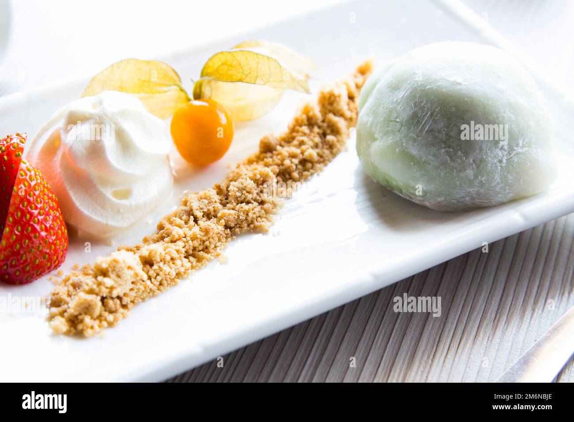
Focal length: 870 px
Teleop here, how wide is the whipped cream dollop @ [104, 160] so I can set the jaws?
I'd estimate 34 mm.
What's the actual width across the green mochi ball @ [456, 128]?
49 mm
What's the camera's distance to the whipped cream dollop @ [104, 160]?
The whipped cream dollop @ [104, 160] sits about 219 mm away.
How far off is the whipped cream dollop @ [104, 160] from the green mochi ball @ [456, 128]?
Approximately 88 mm.
